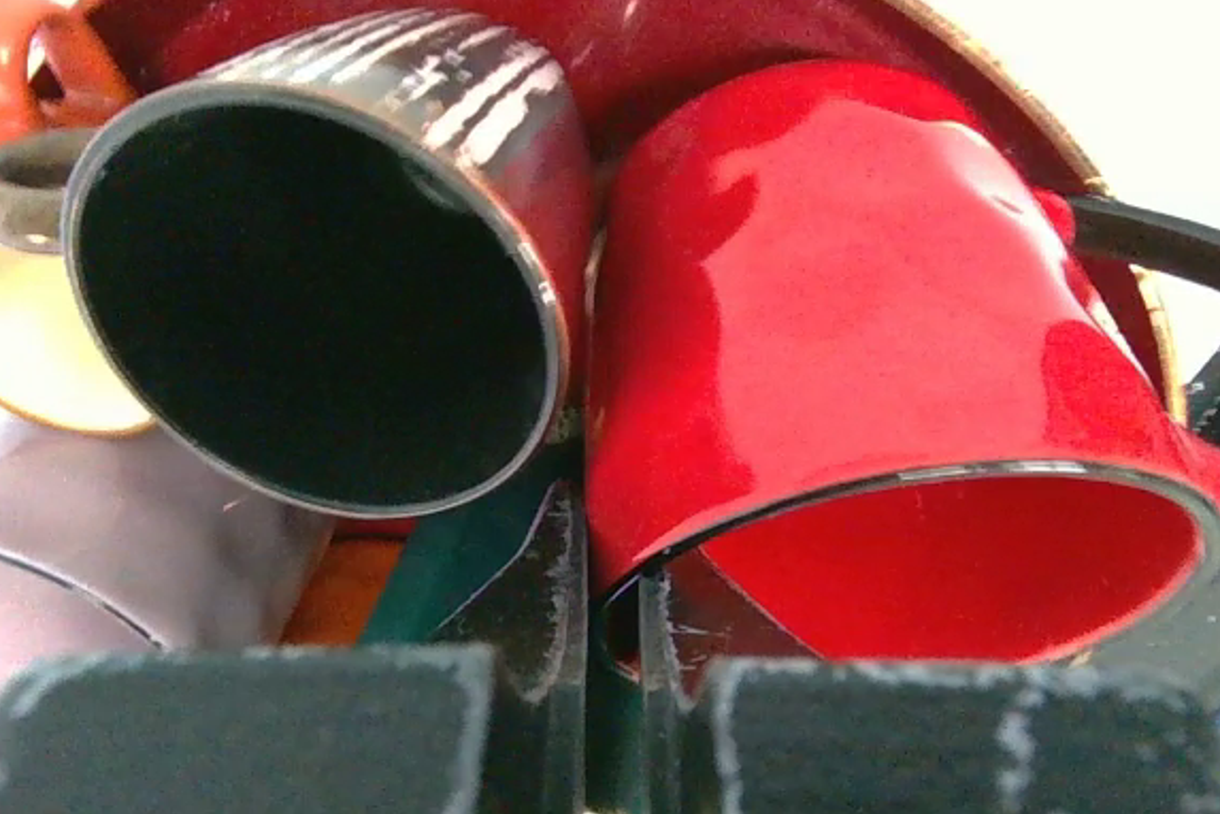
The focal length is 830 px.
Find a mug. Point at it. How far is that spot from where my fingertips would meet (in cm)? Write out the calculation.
Where the fingertips would meet: at (620, 502), depth ≈ 14.9 cm
Mug: at (20, 344), depth ≈ 16.8 cm
Forward = object depth − fingertip depth = 16.8 − 14.9 = 1.9 cm
Right of the fingertips ≈ -12.2 cm
Down from the fingertips ≈ -3.0 cm
Straight-line distance = √(forward² + right² + down²) = √(1.9² + (-12.2)² + (-3.0)²) = 12.7 cm
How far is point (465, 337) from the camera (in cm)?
15.1
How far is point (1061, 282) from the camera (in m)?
0.110
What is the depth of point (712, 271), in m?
0.118
